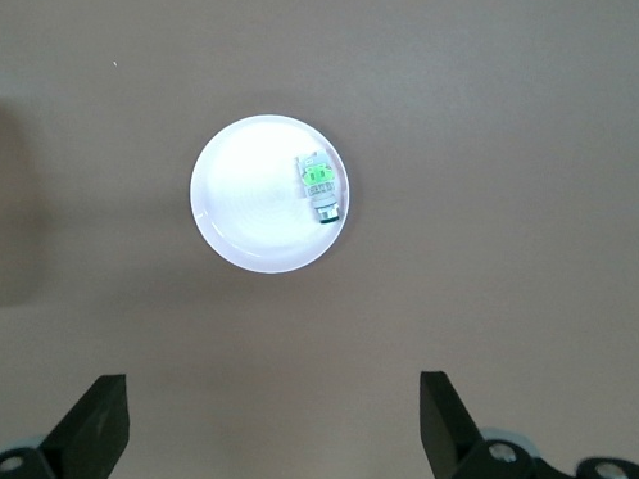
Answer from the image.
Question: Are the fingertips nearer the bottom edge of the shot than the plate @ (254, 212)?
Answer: Yep.

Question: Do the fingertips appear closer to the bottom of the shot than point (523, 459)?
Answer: Nope.

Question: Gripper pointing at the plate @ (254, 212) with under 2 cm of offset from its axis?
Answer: Nope.

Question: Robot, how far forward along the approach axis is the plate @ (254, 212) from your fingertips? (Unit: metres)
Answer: Around 0.431 m to go.

